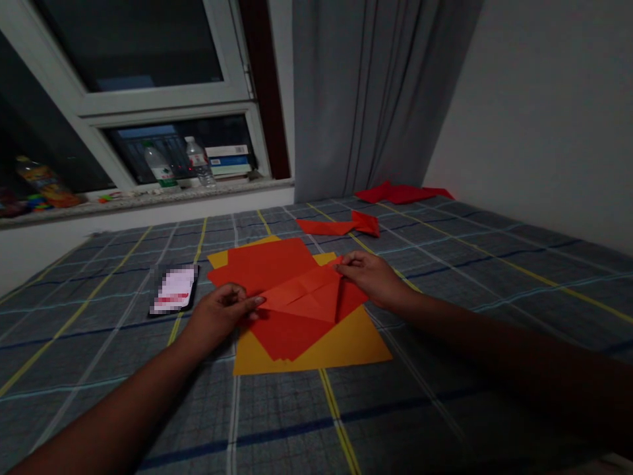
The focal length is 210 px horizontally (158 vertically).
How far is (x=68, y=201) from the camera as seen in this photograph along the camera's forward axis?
2.122 ft

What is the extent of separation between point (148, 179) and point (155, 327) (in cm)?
84.7

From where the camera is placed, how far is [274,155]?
2.537 ft

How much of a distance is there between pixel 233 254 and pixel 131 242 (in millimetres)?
403

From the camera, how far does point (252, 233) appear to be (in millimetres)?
657

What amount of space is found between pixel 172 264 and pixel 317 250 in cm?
38.2

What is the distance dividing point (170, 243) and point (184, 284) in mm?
277

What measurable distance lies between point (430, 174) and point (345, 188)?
34.8cm

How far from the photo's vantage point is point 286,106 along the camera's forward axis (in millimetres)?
676

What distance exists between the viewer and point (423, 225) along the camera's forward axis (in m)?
0.657

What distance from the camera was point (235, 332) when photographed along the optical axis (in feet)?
1.047

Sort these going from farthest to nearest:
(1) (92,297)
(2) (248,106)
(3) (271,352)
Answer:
(2) (248,106)
(1) (92,297)
(3) (271,352)

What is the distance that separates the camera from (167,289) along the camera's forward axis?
0.410m

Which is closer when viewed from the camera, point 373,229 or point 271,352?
point 271,352

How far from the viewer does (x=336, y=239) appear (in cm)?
60.6

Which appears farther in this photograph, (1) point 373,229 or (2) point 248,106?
(2) point 248,106

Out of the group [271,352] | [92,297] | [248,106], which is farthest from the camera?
[248,106]

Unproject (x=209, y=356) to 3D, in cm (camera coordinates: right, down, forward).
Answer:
(-15.3, 22.8, 28.2)

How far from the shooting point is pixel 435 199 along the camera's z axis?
838mm

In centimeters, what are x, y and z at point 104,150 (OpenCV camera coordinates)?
(-76.8, -42.3, 65.9)

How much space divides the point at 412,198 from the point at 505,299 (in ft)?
1.884

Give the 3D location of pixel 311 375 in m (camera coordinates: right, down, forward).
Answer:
(-0.007, 0.233, 0.268)
